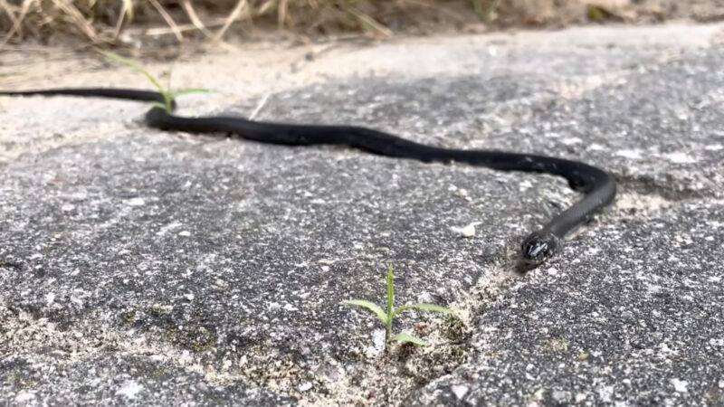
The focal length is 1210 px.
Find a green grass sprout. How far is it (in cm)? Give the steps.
Pixel: (396, 312)
Edge pixels: (344, 301), (458, 318)
Apparent span = sqrt((458 - 344)^2 + (318 - 301)^2) = 115 px
True span ≈ 5.5 cm
Distance = focal length * true span / apparent span = 1210 * 5.5 / 115 = 57.9 cm
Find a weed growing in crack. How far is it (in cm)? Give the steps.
Pixel: (156, 81)
Edge pixels: (99, 51), (207, 92)
Apparent span = sqrt((207 - 99)^2 + (92 - 51)^2) = 116 px
True span ≈ 8.2 cm
Distance = focal length * true span / apparent span = 1210 * 8.2 / 116 = 85.5 cm
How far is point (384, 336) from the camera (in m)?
0.57
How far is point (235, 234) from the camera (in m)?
0.67
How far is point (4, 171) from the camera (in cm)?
73.9
